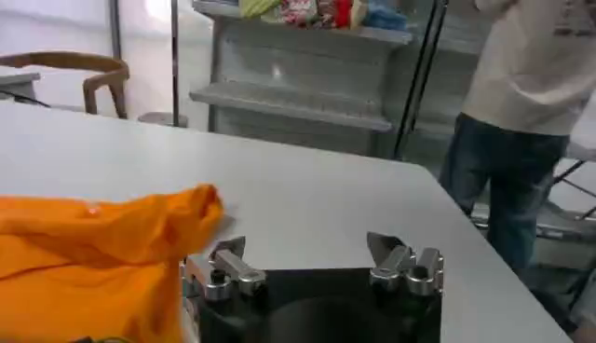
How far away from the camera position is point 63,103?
1.98 m

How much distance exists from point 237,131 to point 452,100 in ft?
3.66

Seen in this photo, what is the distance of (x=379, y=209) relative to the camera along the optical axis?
1.547ft

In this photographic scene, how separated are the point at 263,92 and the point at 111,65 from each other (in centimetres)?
93.6

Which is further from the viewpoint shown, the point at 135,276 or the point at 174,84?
the point at 174,84

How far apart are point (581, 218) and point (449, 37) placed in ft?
3.85

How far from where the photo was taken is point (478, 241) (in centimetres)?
42.4

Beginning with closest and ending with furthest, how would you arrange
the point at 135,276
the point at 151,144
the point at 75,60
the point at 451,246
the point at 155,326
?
the point at 155,326, the point at 135,276, the point at 451,246, the point at 151,144, the point at 75,60

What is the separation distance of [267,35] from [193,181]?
52.16 inches

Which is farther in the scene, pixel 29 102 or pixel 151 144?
pixel 29 102

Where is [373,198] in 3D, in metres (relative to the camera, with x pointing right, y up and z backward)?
(0.119, -0.034, -0.507)

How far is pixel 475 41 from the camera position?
1237mm

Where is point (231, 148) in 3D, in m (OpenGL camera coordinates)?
(-0.141, 0.058, -0.621)

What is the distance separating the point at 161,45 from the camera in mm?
1859

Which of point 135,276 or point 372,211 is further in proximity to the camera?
point 372,211

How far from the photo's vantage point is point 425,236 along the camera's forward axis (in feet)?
1.37

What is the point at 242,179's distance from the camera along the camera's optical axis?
19.75 inches

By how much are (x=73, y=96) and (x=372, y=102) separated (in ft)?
6.16

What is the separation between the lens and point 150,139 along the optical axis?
609mm

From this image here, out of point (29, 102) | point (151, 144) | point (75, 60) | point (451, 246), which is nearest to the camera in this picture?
point (451, 246)

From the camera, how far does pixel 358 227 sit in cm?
41.5

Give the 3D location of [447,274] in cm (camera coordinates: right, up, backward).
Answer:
(16.7, -11.1, -35.1)

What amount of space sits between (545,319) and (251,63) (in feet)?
5.29
